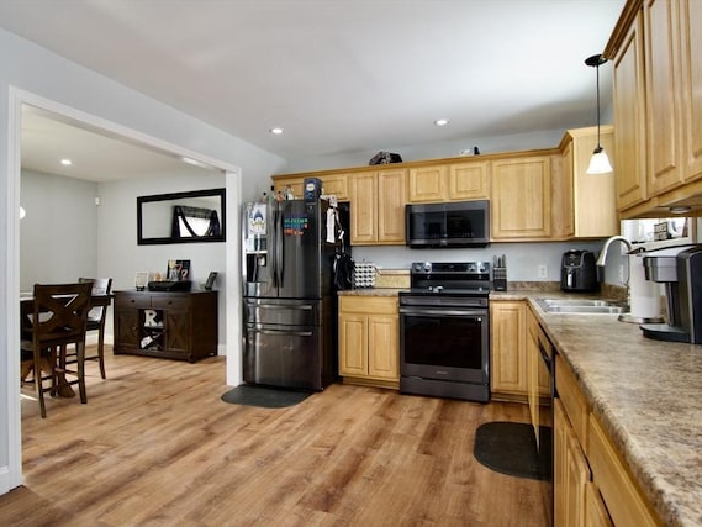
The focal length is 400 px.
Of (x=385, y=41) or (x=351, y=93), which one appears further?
(x=351, y=93)

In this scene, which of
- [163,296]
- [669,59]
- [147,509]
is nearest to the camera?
[669,59]

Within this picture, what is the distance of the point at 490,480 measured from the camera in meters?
2.11

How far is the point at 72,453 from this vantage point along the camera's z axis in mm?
2465

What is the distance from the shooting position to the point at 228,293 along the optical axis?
12.6 feet

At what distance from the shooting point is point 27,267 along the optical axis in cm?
529

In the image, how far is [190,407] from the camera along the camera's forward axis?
3.25 meters

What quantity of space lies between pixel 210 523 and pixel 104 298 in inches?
113

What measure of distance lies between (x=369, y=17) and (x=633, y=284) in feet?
5.92

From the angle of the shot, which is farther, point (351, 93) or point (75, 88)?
point (351, 93)

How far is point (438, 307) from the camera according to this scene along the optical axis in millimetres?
3348

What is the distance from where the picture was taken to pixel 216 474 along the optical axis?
2.21 metres

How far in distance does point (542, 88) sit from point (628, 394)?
268cm

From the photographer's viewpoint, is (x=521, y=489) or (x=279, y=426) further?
(x=279, y=426)

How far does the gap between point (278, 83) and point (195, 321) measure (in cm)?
314

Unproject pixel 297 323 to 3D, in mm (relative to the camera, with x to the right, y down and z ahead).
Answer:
(-486, 553, 3633)

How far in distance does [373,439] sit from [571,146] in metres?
2.54

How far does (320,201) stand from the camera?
3.60 meters

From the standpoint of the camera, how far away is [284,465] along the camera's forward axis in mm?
2293

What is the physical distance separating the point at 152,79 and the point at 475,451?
3.19 meters

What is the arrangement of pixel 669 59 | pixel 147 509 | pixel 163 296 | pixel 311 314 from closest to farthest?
pixel 669 59 < pixel 147 509 < pixel 311 314 < pixel 163 296

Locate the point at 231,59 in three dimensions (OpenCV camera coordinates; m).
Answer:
(-0.74, -1.25, 2.44)

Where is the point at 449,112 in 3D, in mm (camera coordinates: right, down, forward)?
(830, -1266, 3330)
